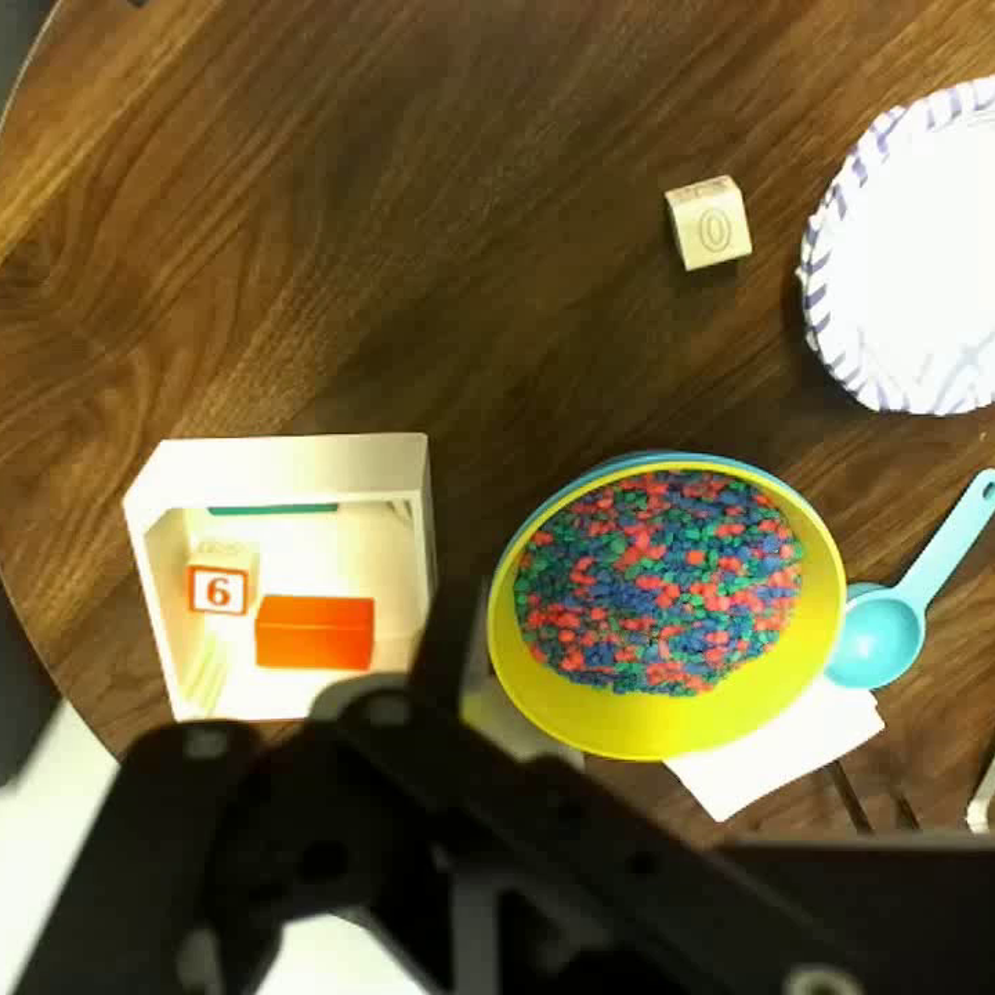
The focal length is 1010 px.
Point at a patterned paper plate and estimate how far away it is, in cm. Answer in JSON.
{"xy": [958, 263], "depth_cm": 47.3}
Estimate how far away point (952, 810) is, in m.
0.678
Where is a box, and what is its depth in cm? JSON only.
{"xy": [282, 467], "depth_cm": 48.4}
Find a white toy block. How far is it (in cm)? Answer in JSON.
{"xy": [709, 224], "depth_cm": 44.5}
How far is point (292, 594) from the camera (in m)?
0.552
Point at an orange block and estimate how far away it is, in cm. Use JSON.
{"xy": [313, 633], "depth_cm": 53.4}
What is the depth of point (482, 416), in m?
0.513
